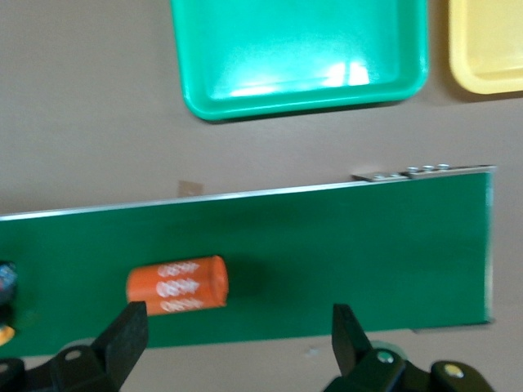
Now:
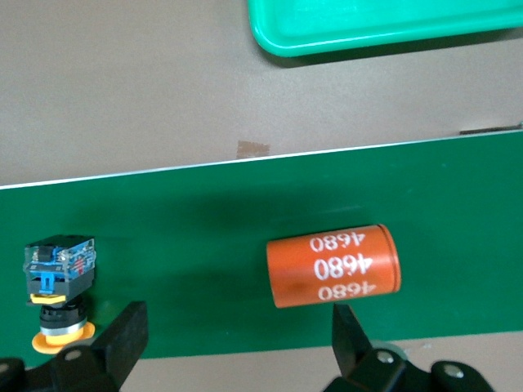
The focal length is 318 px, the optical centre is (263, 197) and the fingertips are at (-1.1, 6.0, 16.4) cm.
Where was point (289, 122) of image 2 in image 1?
[218, 167]
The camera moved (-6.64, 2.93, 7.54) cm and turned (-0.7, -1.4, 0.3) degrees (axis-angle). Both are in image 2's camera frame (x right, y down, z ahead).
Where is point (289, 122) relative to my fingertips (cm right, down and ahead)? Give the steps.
Match in image 1: (218, 167)
Lens distortion: small
Without the rotation = (218, 167) rotated by (0.7, 1.4, -0.3) degrees = (226, 163)
Parallax in x = 226 - 289 = -63 px
Pixels from centre = 226 - 263 = -37 px
Depth = (focal length · move right - pixels from centre · move ahead) / parallax = (318 · (-6.64) - (-37) · 7.54) / (-63) = (-2111.52 - (-278.98)) / (-63) = -1832.54 / (-63) = 29.1 cm
Right of the camera = (x - centre x) · depth / focal length = (289 - 263) · 29.1 / 318 = 2.4 cm
Down from the camera = (y - centre y) · depth / focal length = (122 - 197) · 29.1 / 318 = -6.9 cm
From the fingertips = (right, down, depth) - fingertips = (2.4, -6.9, 29.1) - (-1.1, 6.0, 16.4) = (3.5, -12.9, 12.7) cm
Would the fingertips close on that exact spot? no
